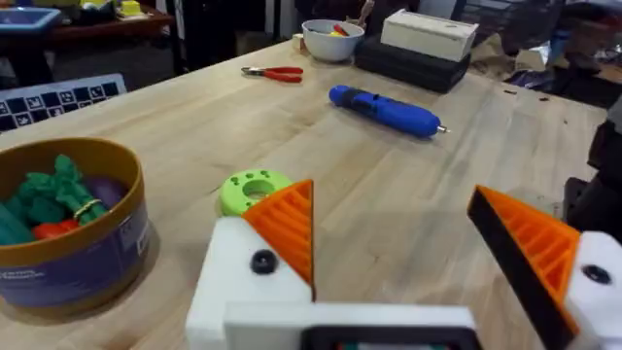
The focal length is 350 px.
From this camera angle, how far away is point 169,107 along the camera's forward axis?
0.60 m

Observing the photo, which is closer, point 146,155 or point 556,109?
point 146,155

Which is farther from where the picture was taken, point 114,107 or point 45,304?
point 114,107

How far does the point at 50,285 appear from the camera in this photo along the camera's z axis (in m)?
0.25

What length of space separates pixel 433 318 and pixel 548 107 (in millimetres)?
832

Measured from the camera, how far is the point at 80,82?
1360 mm

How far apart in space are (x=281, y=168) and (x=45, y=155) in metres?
0.26

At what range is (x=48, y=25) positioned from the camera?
116.1 cm

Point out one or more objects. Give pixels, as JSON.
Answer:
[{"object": "bucket", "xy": [73, 228]}]

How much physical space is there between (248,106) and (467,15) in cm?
105.0

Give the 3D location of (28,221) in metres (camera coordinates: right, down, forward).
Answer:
(-0.234, 0.035, 0.296)

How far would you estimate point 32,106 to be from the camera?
1.29 m

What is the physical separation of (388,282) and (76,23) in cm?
146.2

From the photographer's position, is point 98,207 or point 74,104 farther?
point 74,104

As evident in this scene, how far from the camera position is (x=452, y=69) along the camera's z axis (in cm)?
73.2

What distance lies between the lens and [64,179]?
0.971 ft

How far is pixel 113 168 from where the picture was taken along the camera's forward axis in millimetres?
342

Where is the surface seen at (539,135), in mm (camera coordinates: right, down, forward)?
(418, -78, 639)
